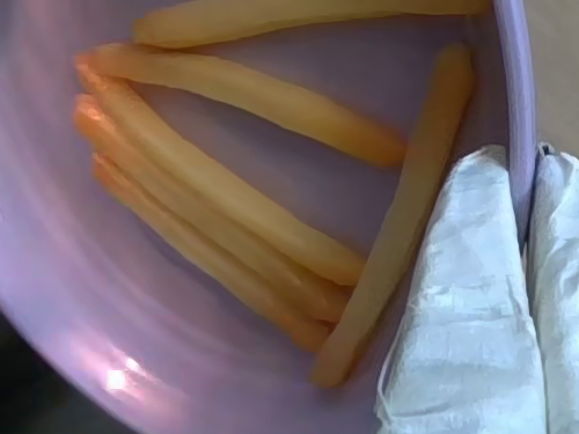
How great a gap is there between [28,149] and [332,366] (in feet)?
0.354

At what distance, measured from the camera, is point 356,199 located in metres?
0.187

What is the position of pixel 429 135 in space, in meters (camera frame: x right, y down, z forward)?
(0.029, -0.017, 0.153)

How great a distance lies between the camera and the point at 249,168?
20.3 centimetres

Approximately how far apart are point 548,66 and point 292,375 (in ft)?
0.465

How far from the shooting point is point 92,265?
9.05 inches

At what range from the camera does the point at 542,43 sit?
0.826ft

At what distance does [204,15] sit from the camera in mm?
177

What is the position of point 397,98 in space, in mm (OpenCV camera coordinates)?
(25, -27, 167)

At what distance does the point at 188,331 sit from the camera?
0.222m

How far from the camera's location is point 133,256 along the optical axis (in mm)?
228

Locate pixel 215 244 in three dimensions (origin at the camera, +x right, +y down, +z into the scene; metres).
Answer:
(-0.018, 0.007, 0.203)

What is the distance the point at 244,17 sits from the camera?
0.563 feet

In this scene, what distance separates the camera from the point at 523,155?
114 millimetres
